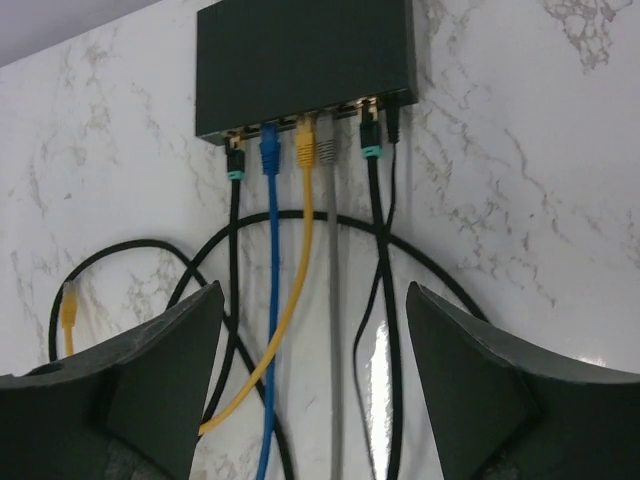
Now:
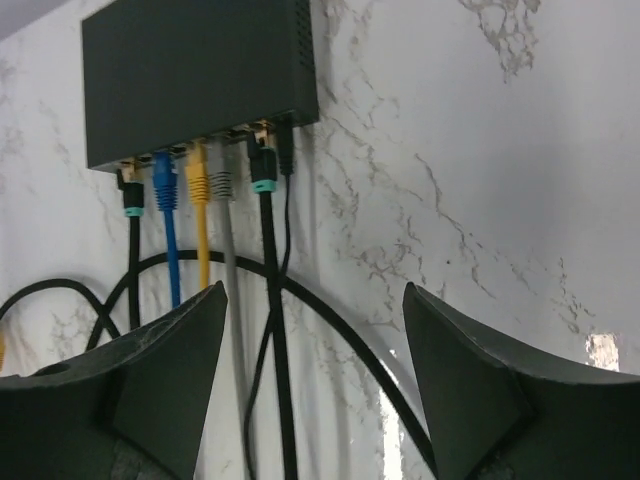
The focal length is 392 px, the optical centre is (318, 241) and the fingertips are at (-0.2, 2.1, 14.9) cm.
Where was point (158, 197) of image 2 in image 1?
[263, 162]
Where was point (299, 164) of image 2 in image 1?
[400, 136]
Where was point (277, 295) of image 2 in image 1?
[384, 248]
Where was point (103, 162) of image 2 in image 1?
[212, 131]
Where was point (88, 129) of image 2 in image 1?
[197, 103]
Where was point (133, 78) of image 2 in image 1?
[248, 60]
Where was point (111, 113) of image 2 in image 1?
[223, 89]
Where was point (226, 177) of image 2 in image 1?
[334, 144]
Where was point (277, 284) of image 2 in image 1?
[383, 238]
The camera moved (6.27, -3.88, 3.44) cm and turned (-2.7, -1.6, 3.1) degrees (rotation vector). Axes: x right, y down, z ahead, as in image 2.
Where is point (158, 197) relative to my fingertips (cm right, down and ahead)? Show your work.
In image 1: (263, 162)
Lens distortion: small
Corrected for the turn = (263, 162) rotated by (2.7, 1.6, -3.1) degrees = (269, 146)
Parallax in x = 269 - 158 = 111 px
Pixels from centre = 269 - 318 = -49 px
Depth = (focal length × move right - pixels from centre × move ahead) / parallax = (392 × 6.27 - (-49) × 3.44) / 111 = (2457.84 - (-168.56)) / 111 = 2626.4 / 111 = 23.7 cm
Right of the camera = (x - centre x) × depth / focal length = (158 - 318) × 23.7 / 392 = -9.7 cm
Down from the camera = (y - centre y) × depth / focal length = (197 - 241) × 23.7 / 392 = -2.7 cm
Offset = (right, down, depth) - fingertips = (-9.7, -2.7, 23.7) - (-0.2, 2.1, 14.9) = (-9.5, -4.8, 8.8) cm
Between the fingers? no
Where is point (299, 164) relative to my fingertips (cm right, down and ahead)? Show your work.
In image 1: (400, 136)
Lens distortion: small
Corrected for the turn = (400, 136) rotated by (2.7, 1.6, -3.1) degrees = (406, 111)
Parallax in x = 406 - 299 = 107 px
Pixels from centre = 406 - 318 = 88 px
Depth = (focal length × move right - pixels from centre × move ahead) / parallax = (392 × 6.27 - 88 × 3.44) / 107 = (2457.84 - 302.72) / 107 = 2155.12 / 107 = 20.1 cm
Right of the camera = (x - centre x) × depth / focal length = (299 - 318) × 20.1 / 392 = -1.0 cm
Down from the camera = (y - centre y) × depth / focal length = (164 - 241) × 20.1 / 392 = -3.9 cm
Offset = (right, down, depth) - fingertips = (-1.0, -3.9, 20.1) - (-0.2, 2.1, 14.9) = (-0.8, -6.0, 5.2) cm
Between the fingers? no
